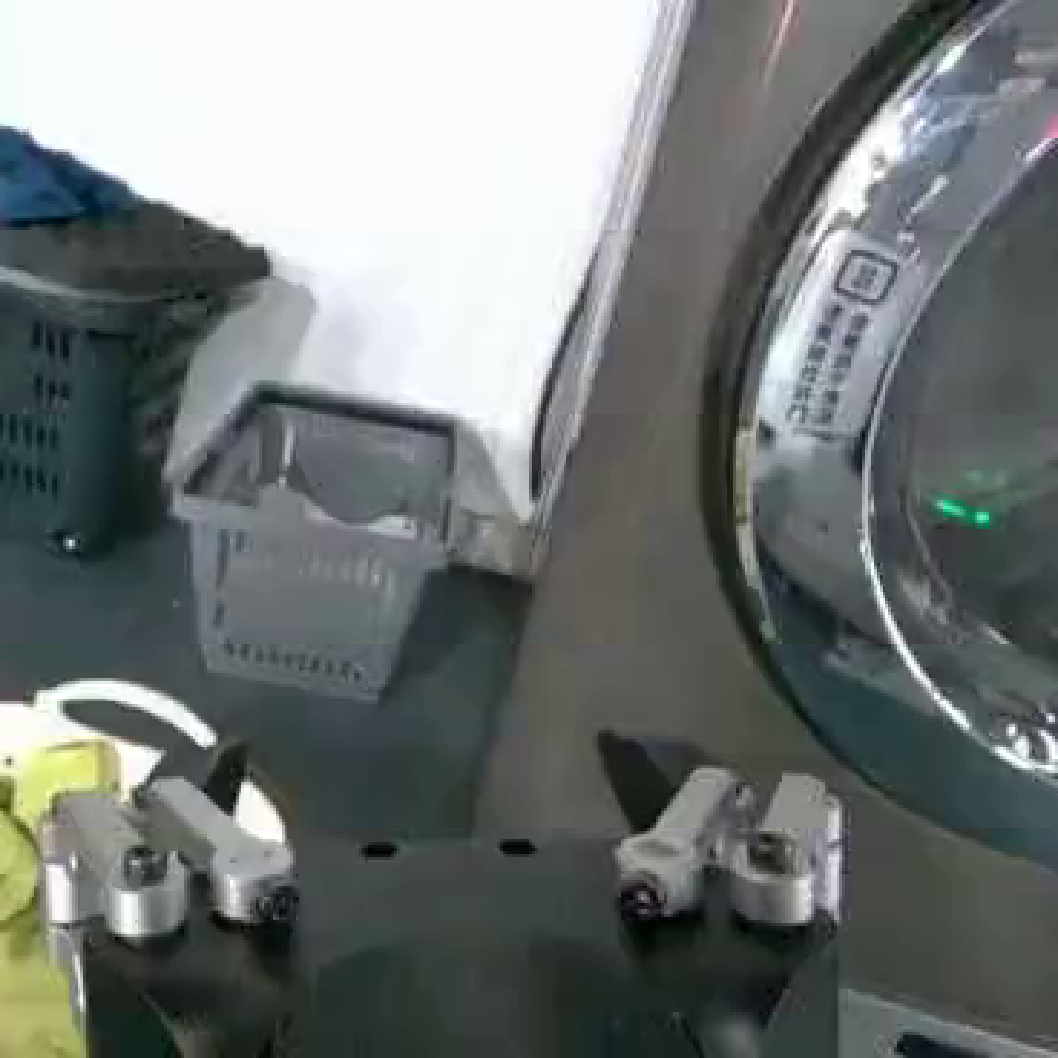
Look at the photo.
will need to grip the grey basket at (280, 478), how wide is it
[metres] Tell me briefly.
Looks like 0.3 metres.
